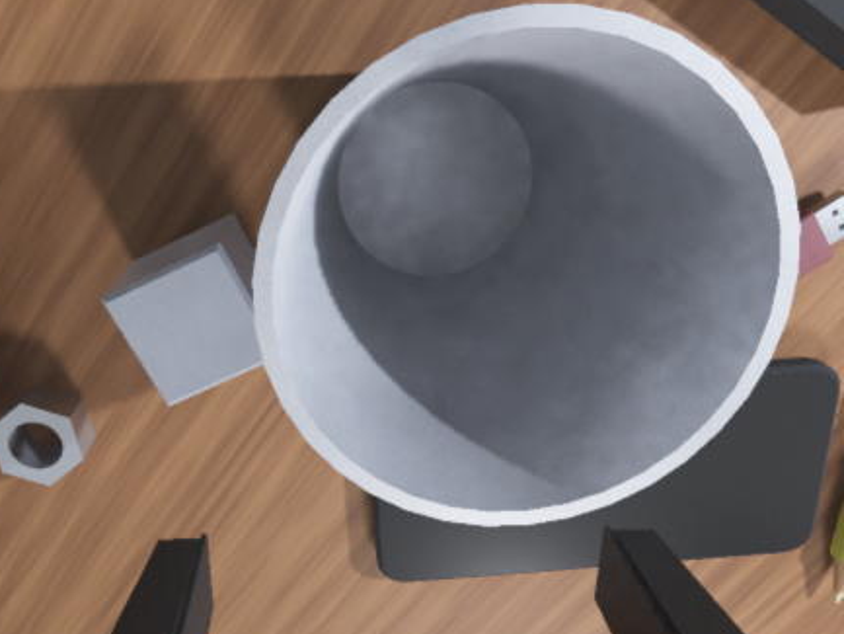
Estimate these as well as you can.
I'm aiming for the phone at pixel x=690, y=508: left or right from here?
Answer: right
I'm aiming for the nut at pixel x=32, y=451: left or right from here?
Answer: left
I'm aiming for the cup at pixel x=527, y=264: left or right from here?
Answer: right
